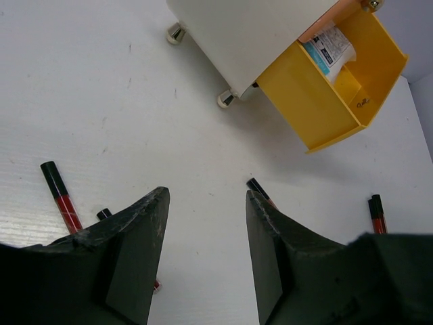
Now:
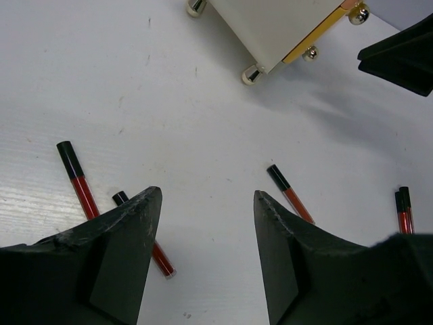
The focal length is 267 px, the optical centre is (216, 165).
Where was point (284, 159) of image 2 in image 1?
[262, 173]
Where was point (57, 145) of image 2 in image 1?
[41, 165]
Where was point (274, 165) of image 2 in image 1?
[253, 178]
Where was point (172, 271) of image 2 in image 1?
[157, 285]
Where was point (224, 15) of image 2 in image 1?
[200, 42]
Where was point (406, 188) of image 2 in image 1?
[378, 196]
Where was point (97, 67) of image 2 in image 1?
[80, 90]
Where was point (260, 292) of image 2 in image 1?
[246, 303]
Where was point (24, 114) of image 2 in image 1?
[7, 136]
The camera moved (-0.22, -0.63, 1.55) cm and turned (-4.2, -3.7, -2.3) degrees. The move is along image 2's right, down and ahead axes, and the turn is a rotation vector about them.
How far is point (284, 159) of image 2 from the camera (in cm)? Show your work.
Same point in image 1: (262, 173)
Lens distortion: small
With the camera's turn undone = (262, 173) rotated by (4.2, 3.7, 2.3) degrees = (280, 156)
Parallax in x = 280 - 284 = -4 px, too small to triangulate
Estimated depth ≈ 38.8 cm
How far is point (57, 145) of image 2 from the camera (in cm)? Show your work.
Same point in image 1: (41, 165)
Lens distortion: small
With the camera's turn undone = (41, 165) rotated by (4.2, 3.7, 2.3) degrees = (65, 139)
Parallax in x = 65 - 57 = 8 px, too small to triangulate
Estimated depth ≈ 25.6 cm
